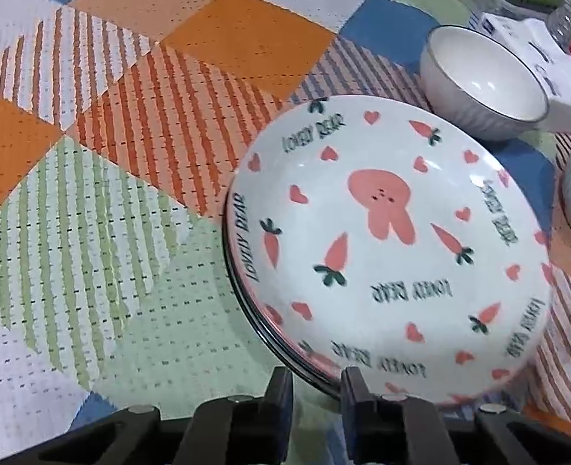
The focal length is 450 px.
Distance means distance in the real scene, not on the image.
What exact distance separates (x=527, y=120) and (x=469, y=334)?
0.596 ft

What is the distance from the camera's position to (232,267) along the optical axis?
21.1 cm

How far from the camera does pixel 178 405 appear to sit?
0.710ft

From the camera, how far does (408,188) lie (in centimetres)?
29.1

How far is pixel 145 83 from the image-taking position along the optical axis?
12.82 inches

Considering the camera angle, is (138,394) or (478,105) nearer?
(138,394)

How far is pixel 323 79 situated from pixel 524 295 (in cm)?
23.5

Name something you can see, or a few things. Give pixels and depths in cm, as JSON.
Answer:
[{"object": "tablecloth", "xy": [34, 212], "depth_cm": 25.3}]

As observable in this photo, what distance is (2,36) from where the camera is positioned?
0.327 meters

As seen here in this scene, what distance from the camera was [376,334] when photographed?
234 millimetres

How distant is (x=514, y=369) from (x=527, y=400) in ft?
0.236

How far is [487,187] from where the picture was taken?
29.0cm

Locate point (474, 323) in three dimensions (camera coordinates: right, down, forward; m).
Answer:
(0.111, 0.053, 0.248)

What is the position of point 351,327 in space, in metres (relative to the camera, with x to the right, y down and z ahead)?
(0.035, 0.049, 0.233)

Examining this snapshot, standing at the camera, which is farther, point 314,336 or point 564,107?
point 564,107

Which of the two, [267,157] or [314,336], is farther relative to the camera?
[267,157]

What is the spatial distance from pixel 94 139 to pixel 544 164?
15.31 inches

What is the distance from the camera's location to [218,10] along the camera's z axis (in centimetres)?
39.3
